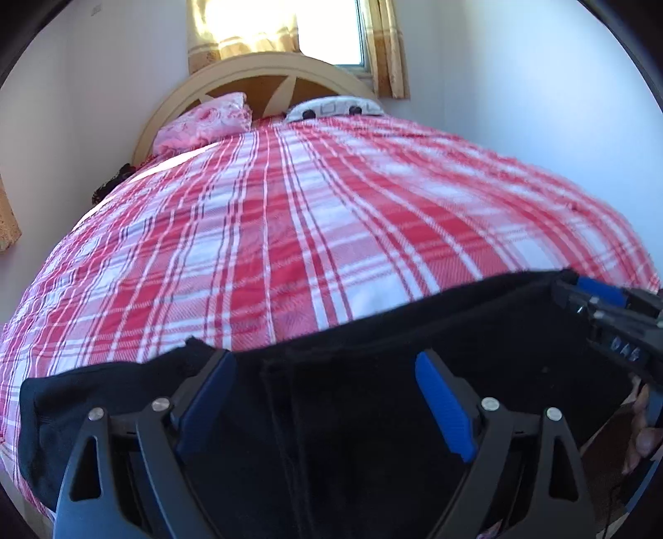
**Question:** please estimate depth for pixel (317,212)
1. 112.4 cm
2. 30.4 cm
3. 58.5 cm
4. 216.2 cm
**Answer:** 2

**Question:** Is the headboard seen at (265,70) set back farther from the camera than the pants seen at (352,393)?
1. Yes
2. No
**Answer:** 1

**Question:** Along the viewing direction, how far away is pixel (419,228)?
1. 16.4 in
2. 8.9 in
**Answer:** 2

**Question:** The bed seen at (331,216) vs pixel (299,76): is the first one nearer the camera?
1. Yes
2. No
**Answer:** 1

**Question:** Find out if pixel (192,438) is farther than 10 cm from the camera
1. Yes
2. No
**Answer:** 2

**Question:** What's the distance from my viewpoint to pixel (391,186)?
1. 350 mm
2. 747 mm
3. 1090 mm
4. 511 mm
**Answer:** 1

